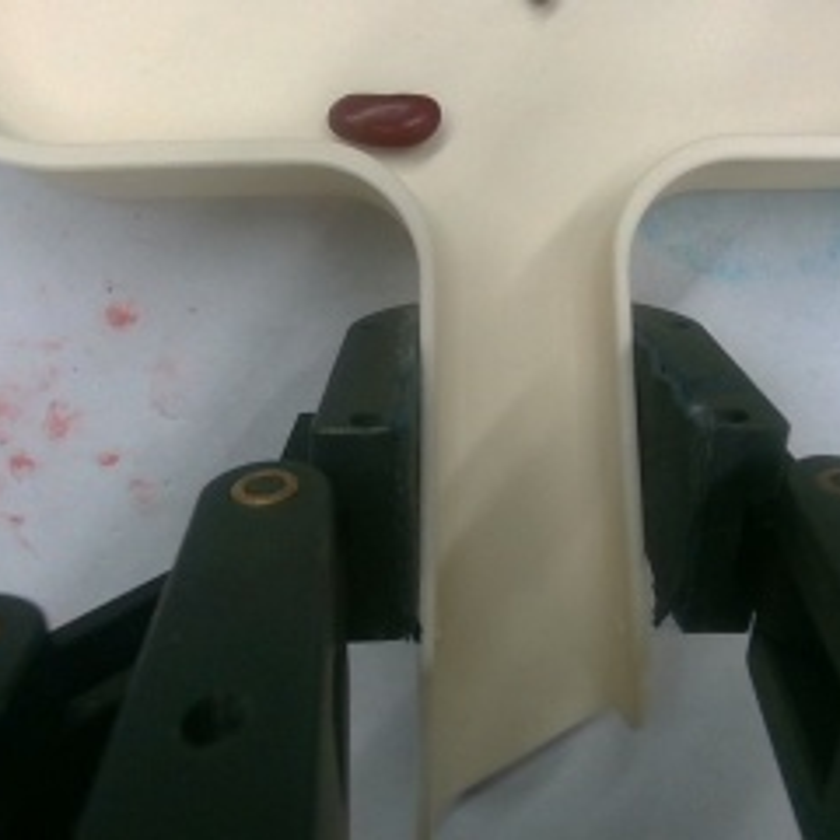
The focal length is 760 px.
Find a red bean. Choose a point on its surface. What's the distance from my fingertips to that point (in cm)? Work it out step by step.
Where the fingertips would meet: at (513, 387), depth ≈ 10.8 cm
Red bean: at (383, 120), depth ≈ 10.2 cm
Ahead = object depth − fingertip depth = 10.2 − 10.8 = -0.6 cm
Right of the fingertips ≈ -1.8 cm
Down from the fingertips ≈ -3.6 cm
Straight-line distance = √(ahead² + right² + down²) = √((-0.6)² + (-1.8)² + (-3.6)²) = 4.1 cm
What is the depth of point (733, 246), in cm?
11.2
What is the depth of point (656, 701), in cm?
10.5
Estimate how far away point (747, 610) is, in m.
0.078
